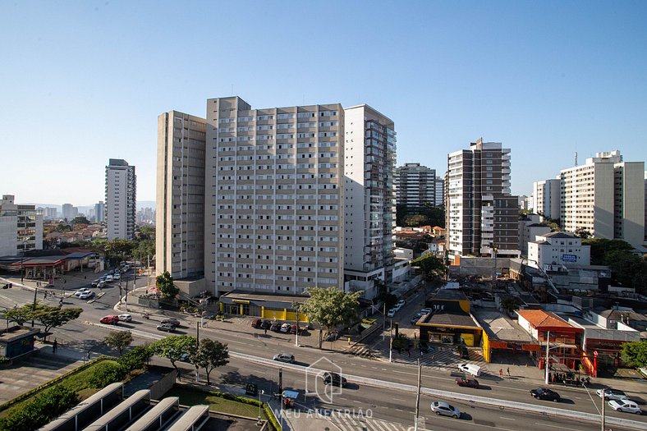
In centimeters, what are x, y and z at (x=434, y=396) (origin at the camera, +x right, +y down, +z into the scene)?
(1249, 2028, 4038)

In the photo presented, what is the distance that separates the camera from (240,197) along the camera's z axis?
79500 millimetres

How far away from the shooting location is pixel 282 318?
6844cm

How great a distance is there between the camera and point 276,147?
78.1 m

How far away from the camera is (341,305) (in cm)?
5341

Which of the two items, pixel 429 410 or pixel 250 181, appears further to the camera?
pixel 250 181

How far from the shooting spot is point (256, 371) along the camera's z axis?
151 feet

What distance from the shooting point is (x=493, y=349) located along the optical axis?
53969mm

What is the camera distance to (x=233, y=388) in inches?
1626

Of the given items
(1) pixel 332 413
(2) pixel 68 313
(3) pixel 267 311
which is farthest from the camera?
(3) pixel 267 311

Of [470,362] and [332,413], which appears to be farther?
[470,362]

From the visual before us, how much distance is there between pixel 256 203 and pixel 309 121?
21.1 meters

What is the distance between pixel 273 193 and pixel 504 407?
55.5 metres

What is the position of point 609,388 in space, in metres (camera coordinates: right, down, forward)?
(33.92, 20.54, 42.62)

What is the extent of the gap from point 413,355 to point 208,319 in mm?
38365

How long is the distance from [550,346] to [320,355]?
106ft

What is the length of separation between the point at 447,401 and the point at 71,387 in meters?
39.2

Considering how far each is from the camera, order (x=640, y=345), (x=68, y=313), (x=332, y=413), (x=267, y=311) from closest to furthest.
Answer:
1. (x=332, y=413)
2. (x=640, y=345)
3. (x=68, y=313)
4. (x=267, y=311)

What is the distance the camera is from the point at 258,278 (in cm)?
7762

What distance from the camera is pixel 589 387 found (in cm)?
4356

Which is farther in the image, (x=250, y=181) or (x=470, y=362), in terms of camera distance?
(x=250, y=181)

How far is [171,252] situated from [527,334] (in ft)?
229

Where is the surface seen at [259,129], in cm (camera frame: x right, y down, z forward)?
(-1422, -1901, 7931)
